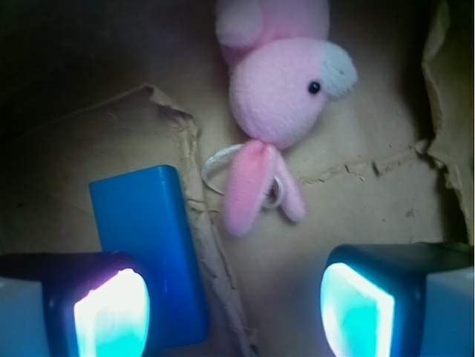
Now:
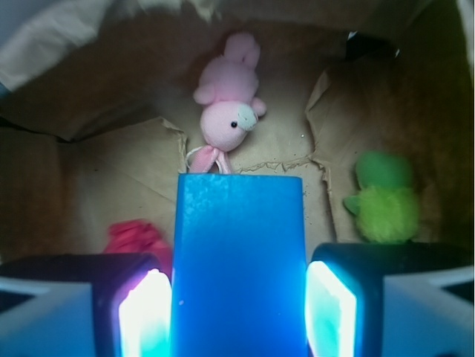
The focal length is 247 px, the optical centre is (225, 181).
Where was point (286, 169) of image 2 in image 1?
[381, 174]
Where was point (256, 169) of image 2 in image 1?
[329, 177]
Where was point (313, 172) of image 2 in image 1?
[422, 175]
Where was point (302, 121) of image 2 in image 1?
[396, 87]
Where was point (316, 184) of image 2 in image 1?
[428, 194]
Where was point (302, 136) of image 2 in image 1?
[399, 113]
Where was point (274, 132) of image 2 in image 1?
[352, 108]
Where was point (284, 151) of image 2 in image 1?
[373, 141]
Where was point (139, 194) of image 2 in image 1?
hidden
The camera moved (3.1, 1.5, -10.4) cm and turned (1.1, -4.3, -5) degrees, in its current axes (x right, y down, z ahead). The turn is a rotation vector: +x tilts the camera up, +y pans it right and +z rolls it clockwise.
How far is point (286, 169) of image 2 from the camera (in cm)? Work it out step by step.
In image 1: (381, 174)
Lens distortion: too large to triangulate
Depth ≈ 21.2 cm
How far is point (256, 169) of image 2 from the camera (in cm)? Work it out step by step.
In image 1: (329, 177)
Lens distortion: small
With the camera's turn undone = (329, 177) rotated by (-1.1, 4.3, 5) degrees = (351, 192)
Disparity in x = 351 − 256 = 95 px
Pixels from centre = 351 − 225 = 126 px
Depth = (focal length × move right − pixels from centre × move ahead) / disparity = (247 × 3.1 − 126 × (-10.4)) / 95 = (765.7 − (-1310.4)) / 95 = 2076.1 / 95 = 21.9 cm
